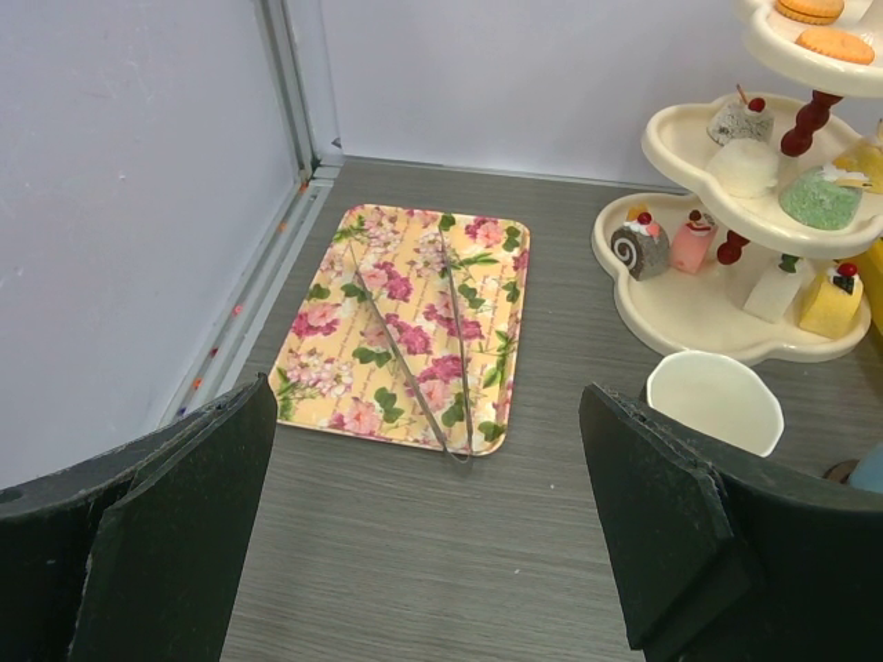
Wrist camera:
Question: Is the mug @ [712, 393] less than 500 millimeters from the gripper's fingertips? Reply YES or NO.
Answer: YES.

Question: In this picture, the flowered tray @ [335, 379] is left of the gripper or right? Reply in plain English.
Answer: That's left.

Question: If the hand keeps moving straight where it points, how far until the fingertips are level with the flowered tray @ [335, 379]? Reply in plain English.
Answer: 200 millimeters.

